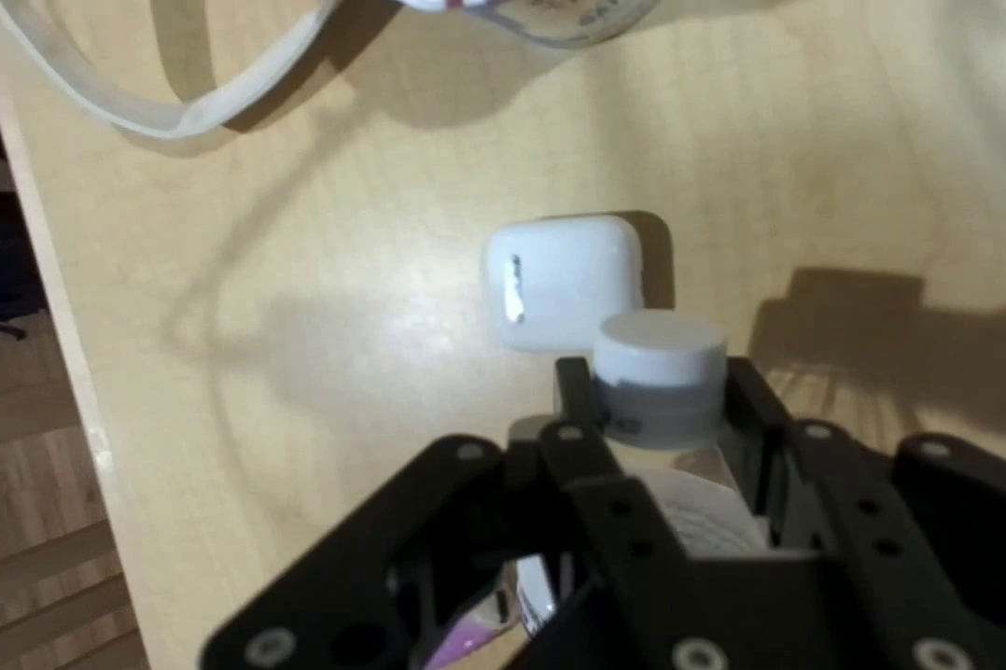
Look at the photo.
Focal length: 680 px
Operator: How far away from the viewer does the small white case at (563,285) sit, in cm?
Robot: 21.8 cm
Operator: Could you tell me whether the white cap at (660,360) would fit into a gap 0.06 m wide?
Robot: Yes
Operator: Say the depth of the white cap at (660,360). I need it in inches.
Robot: 6.0 in
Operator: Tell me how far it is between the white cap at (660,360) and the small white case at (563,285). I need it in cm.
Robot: 7.0 cm
